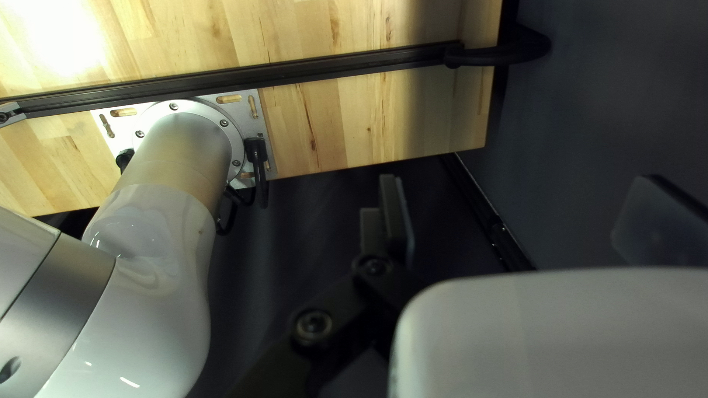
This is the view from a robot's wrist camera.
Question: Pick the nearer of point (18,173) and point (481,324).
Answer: Point (481,324) is nearer.

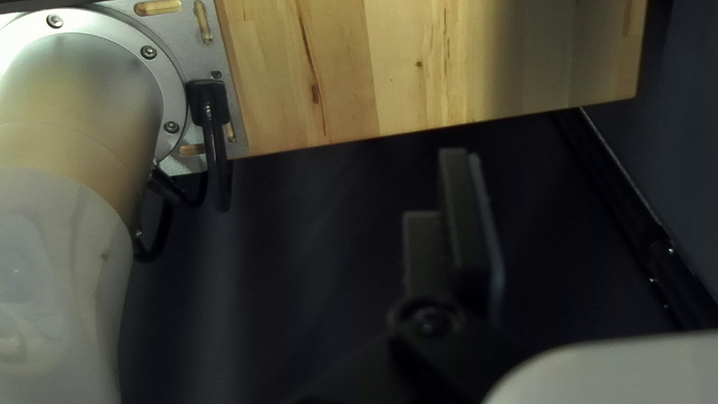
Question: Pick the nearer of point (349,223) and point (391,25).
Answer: Point (391,25) is nearer.

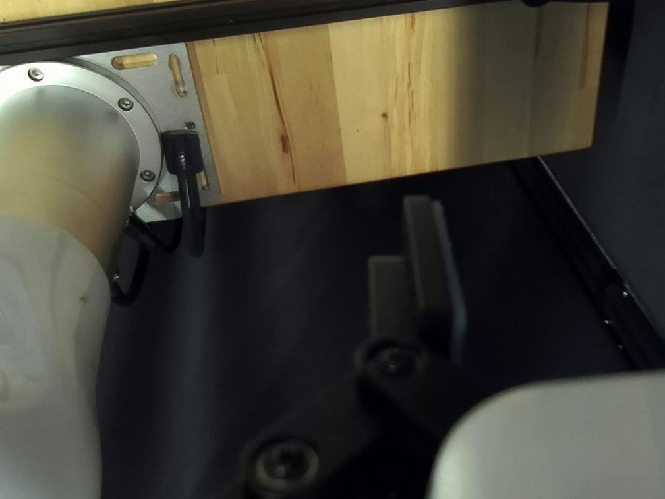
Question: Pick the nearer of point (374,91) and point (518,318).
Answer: Point (374,91) is nearer.

